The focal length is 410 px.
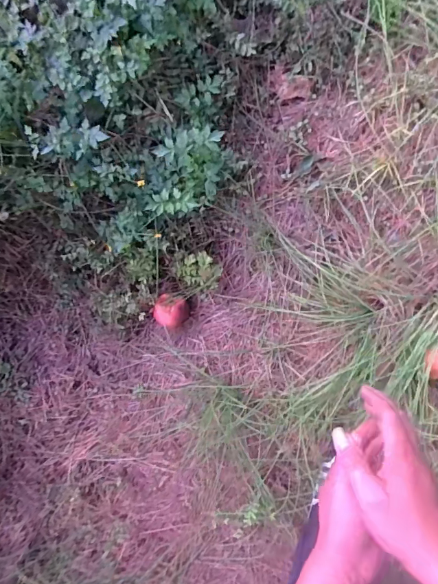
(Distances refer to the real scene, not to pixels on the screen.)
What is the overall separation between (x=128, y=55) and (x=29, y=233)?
1.571 ft

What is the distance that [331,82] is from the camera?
85.3 centimetres

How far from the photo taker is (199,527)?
108.7 cm

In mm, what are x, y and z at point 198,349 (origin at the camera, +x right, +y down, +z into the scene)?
(-53, 146, 1055)

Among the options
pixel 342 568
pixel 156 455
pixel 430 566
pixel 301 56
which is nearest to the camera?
pixel 430 566

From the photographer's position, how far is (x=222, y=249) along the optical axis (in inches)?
38.79

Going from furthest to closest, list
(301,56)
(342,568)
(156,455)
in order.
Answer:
(156,455), (301,56), (342,568)

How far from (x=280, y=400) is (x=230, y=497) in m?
0.305

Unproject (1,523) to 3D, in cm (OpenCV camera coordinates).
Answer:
(-63.3, 67.3, 119.9)

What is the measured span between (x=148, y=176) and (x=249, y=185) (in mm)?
228

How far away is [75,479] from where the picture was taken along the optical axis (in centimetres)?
115.2

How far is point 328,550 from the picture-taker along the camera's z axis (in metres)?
0.419

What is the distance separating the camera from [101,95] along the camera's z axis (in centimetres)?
70.0

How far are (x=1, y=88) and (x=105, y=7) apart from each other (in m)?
0.224

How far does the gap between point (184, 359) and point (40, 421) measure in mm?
474

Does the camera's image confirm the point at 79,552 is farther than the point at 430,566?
Yes

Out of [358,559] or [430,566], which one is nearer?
[430,566]

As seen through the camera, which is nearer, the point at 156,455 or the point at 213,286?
the point at 213,286

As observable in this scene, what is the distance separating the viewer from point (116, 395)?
111.3cm

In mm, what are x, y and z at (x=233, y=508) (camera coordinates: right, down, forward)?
(35, 538, 1029)

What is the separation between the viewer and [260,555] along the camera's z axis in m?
1.066

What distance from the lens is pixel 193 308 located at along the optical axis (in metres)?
1.022

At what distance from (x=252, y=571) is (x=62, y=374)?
727 millimetres
